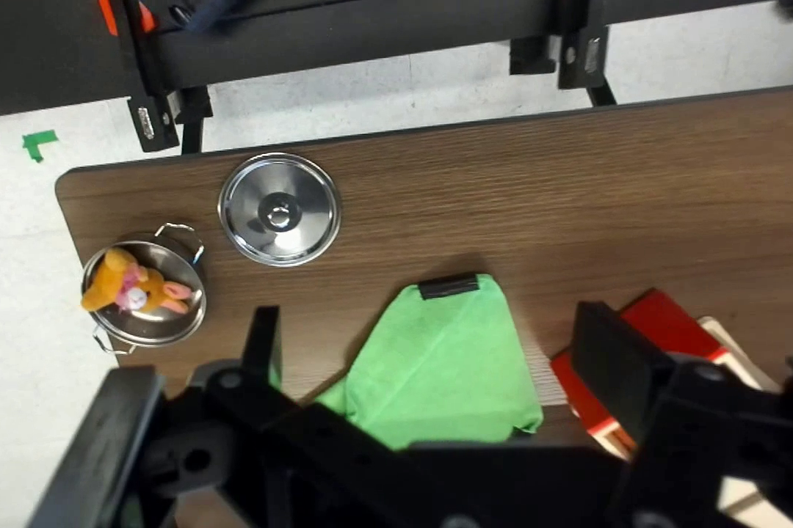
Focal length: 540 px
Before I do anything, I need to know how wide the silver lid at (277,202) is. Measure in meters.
0.093 m
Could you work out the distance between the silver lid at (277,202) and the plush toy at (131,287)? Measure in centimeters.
12.8 cm
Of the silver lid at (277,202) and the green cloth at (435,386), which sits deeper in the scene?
The green cloth
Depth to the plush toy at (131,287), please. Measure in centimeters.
40.7 cm
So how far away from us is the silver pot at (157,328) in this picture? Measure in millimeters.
456 mm
